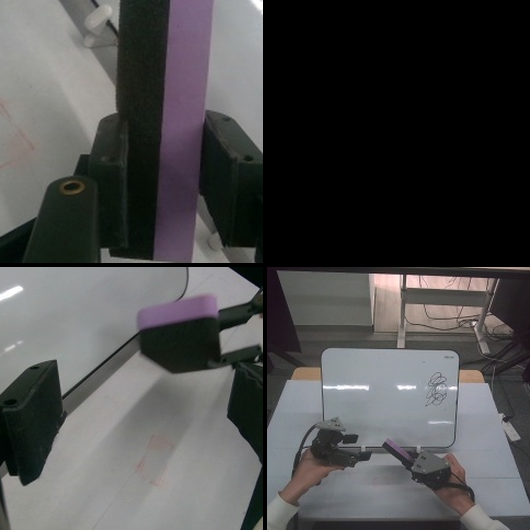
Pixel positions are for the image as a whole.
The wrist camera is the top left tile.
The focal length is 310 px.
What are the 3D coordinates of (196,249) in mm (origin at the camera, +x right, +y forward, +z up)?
(38, 182, -68)

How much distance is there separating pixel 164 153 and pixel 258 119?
10.2cm

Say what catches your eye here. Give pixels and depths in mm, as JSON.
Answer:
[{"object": "eraser", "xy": [166, 56], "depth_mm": 90}]

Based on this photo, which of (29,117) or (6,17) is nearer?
(29,117)

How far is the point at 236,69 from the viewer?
0.184m

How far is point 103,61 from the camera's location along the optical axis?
24.0cm

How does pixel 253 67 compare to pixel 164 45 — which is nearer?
pixel 164 45

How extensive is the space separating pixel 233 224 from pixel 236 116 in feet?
0.375

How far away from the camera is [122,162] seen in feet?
0.245

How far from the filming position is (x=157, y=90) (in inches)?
3.64

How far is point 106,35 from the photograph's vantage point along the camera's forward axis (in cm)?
24.0

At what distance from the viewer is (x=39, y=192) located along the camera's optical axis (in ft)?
0.556

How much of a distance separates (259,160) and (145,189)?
0.037m

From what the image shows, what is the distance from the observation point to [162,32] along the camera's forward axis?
0.291ft

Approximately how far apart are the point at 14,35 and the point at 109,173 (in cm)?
18.9

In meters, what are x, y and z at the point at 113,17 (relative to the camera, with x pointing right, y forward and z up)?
(-0.013, 0.225, 0.084)

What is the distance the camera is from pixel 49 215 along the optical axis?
62 mm

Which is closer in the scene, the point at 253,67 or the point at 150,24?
the point at 150,24
